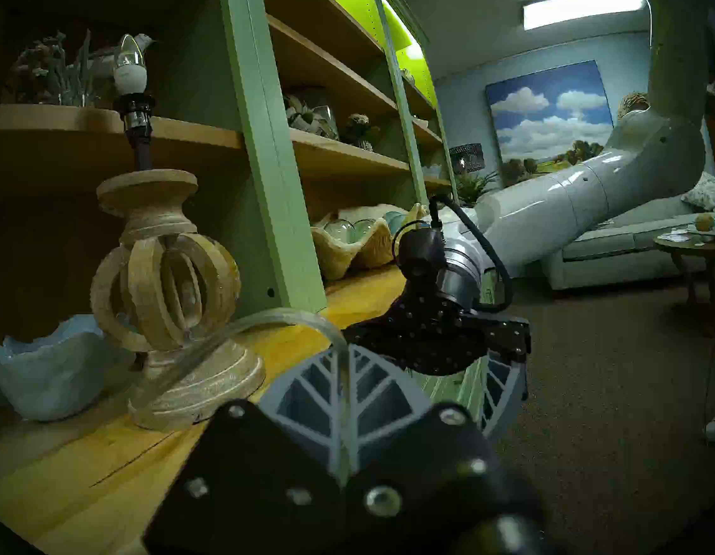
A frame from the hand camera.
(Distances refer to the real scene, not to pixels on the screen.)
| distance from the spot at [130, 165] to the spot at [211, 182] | 143mm |
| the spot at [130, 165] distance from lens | 389mm |
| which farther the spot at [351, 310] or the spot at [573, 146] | The spot at [573, 146] |
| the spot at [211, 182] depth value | 515mm |
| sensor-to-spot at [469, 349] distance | 232mm |
